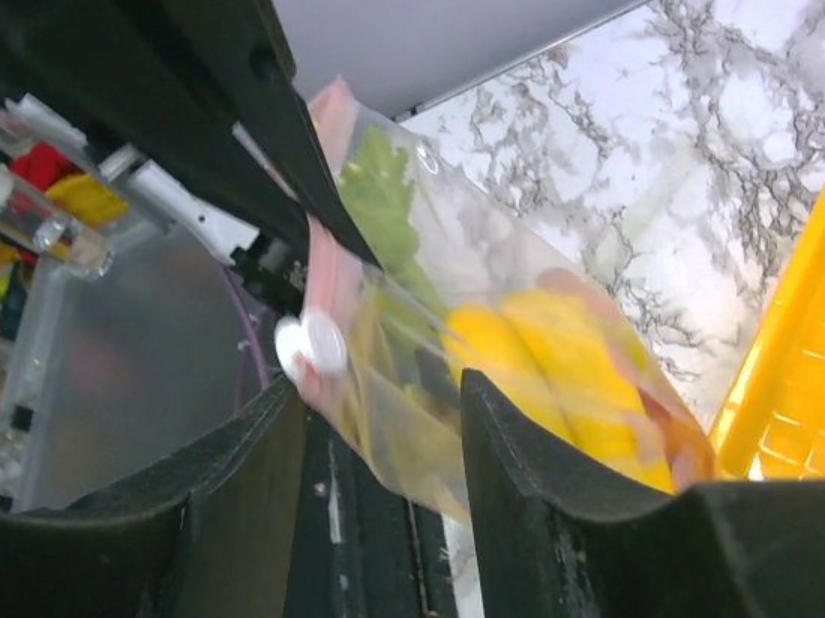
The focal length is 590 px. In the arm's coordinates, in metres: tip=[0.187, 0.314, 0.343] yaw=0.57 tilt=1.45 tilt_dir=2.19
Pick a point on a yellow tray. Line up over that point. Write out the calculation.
Yellow tray: pixel (800, 417)
Going straight down, the gripper lands at: (598, 564)
Gap right in the image ≈ 0.146 m
Gap up in the image ≈ 0.078 m
Image right, in the arm's axes = (cos(yaw), sin(yaw)) = (cos(0.57), sin(0.57)) = (0.842, 0.540)
Image up, in the arm's axes = (-sin(yaw), cos(yaw)) = (-0.540, 0.842)
Move = gap right × image right + gap up × image up = 0.146 × (0.842, 0.540) + 0.078 × (-0.540, 0.842) = (0.081, 0.145) m
Goal = tip + move = (0.187, 0.314) + (0.081, 0.145) = (0.268, 0.459) m
Distance to move = √(0.081² + 0.145²) = 0.166 m
Lined up before the move (within 0.02 m)? 0.166 ≥ 0.02, so no
